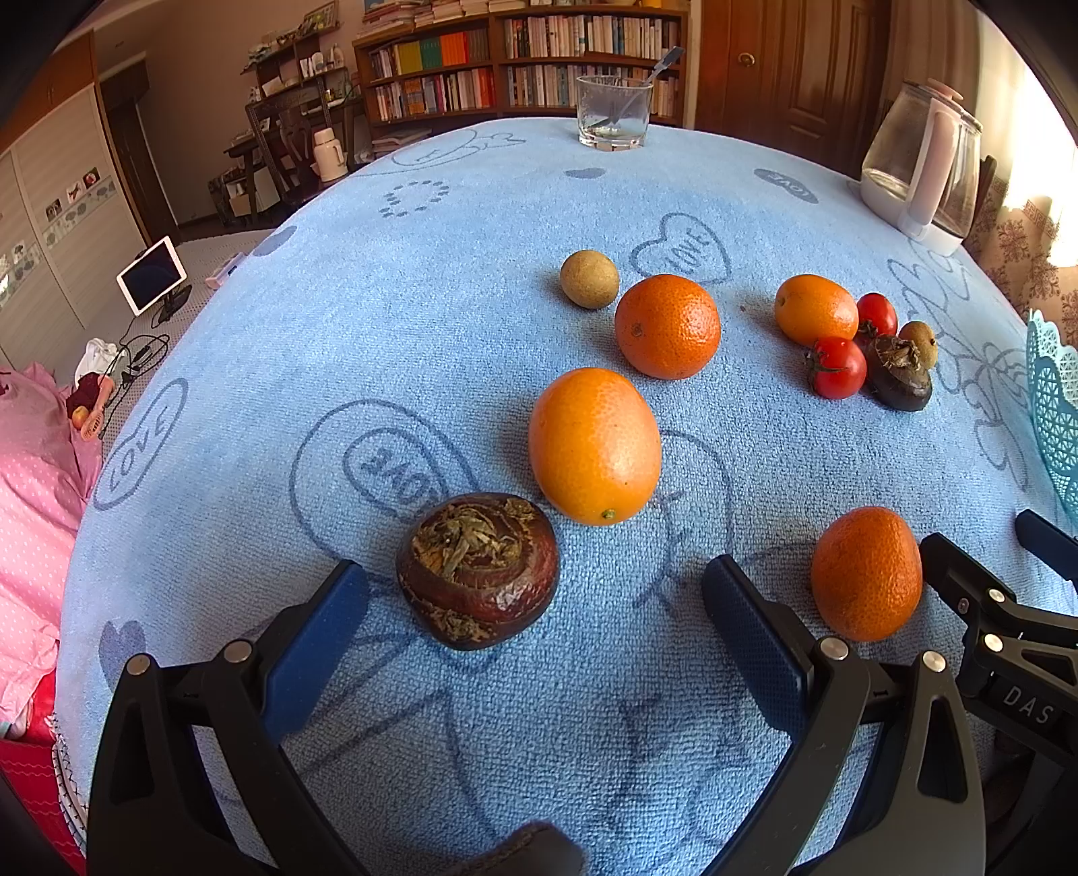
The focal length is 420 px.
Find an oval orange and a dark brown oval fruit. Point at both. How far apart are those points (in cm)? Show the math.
Oval orange: at (593, 430), depth ≈ 10.2 cm
Dark brown oval fruit: at (477, 570), depth ≈ 8.9 cm
Gap in the image plane ≈ 4.2 cm
Depth gap = 10.2 − 8.9 = 1.3 cm
Distance = √(gap in the image plane² + depth gap²) = √(4.2² + 1.3²) = 4.4 cm
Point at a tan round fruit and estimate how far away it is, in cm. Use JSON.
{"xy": [589, 278], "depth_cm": 16.3}
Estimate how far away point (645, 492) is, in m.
0.107
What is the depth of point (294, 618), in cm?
7.4
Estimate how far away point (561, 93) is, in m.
1.346
